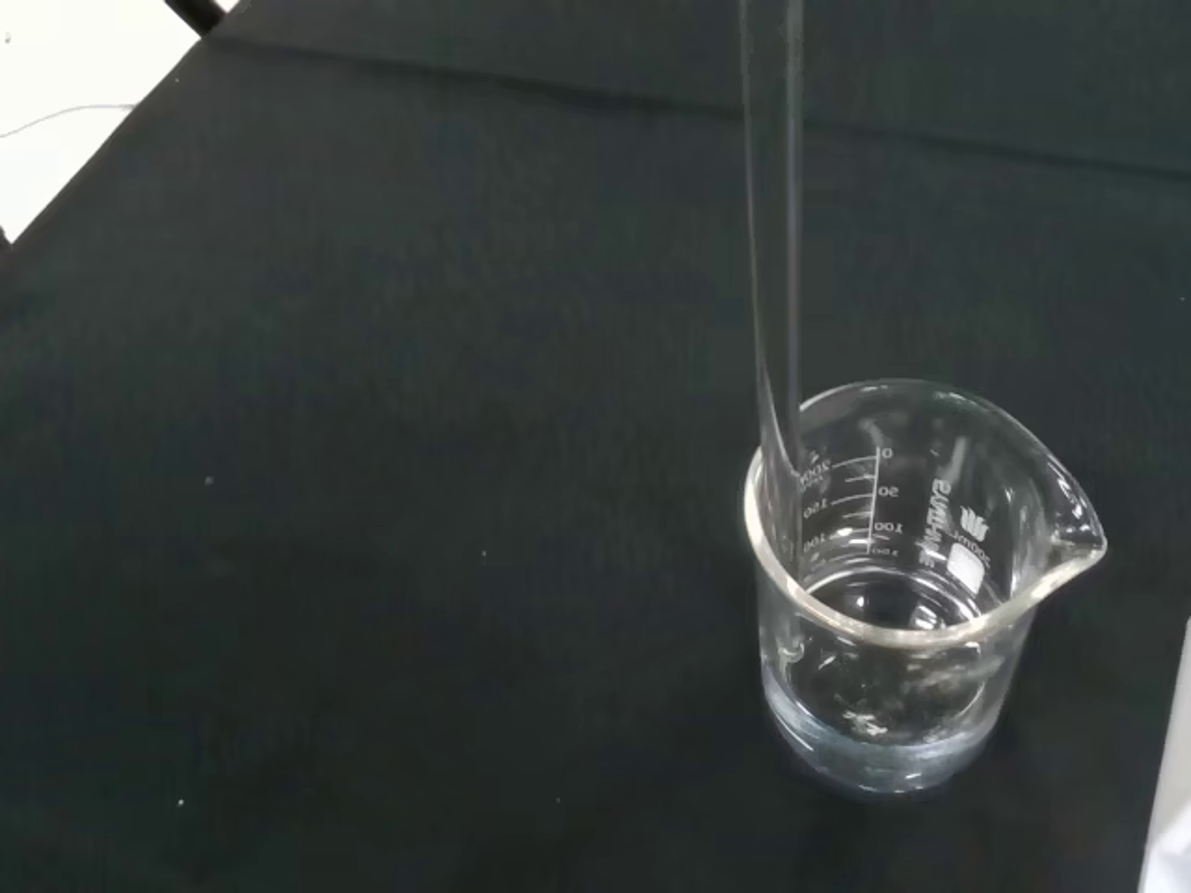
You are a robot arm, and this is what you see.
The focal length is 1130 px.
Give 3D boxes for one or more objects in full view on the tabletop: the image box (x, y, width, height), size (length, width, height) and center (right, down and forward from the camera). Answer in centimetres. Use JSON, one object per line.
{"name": "clear glass beaker", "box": [744, 381, 363, 412], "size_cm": [6.6, 6.6, 9.6], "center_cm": [7.3, 4.1, 28.0]}

